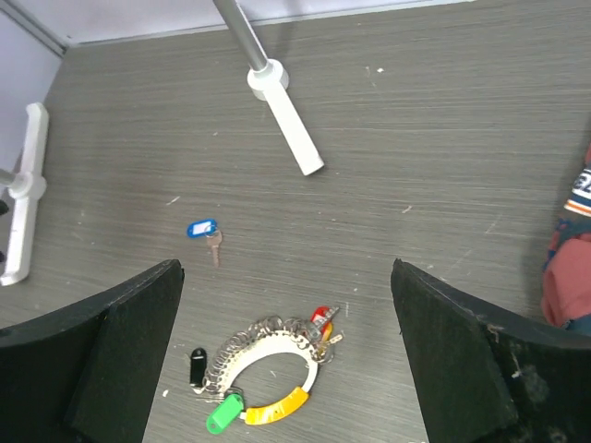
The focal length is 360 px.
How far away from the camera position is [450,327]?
0.10 metres

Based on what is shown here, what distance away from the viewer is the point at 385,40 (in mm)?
512

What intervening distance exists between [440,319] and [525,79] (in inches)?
17.67

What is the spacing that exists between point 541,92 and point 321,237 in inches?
12.01

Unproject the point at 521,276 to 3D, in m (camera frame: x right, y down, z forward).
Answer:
(0.234, 0.052, 0.365)

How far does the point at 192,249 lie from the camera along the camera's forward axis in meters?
0.51

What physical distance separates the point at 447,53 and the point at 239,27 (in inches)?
10.67

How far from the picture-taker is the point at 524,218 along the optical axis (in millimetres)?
380

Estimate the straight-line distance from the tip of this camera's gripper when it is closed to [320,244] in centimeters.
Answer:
30.4

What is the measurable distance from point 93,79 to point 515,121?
75.0 cm

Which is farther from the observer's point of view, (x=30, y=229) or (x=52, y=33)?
(x=52, y=33)

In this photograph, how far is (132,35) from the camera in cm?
73.4

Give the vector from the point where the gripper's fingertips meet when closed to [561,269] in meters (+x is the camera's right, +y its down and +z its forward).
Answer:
(0.231, 0.020, 0.153)

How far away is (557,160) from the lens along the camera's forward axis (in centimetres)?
38.7

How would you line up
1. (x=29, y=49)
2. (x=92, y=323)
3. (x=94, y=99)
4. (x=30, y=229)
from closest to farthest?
(x=92, y=323) < (x=30, y=229) < (x=94, y=99) < (x=29, y=49)

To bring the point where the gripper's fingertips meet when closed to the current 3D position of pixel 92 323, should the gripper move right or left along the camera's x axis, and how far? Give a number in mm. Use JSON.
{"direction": "left", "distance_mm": 44}

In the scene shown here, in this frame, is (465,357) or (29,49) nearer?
(465,357)

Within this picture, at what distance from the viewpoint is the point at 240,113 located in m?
0.56

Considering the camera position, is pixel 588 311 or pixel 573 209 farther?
pixel 573 209

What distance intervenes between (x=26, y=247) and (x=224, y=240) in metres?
0.39

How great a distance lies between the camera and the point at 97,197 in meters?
0.61

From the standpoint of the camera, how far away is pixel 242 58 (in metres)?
0.60

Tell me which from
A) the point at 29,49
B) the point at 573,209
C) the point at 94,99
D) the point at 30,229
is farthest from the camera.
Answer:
the point at 29,49

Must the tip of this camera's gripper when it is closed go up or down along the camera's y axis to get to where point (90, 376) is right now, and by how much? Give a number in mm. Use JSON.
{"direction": "down", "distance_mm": 17}

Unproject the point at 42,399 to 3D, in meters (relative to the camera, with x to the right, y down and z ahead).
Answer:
(-0.047, 0.033, 0.067)

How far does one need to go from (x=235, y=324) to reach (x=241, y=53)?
43.7 cm

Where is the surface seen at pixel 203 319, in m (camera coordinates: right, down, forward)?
(-0.113, 0.123, 0.472)
